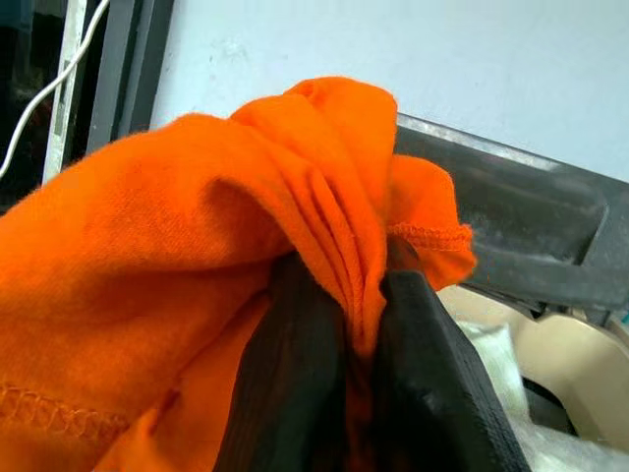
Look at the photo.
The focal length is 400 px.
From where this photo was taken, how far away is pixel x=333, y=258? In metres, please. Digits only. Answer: 0.065
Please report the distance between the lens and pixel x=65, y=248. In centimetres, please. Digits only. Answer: 6.9
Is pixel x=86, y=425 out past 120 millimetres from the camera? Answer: No
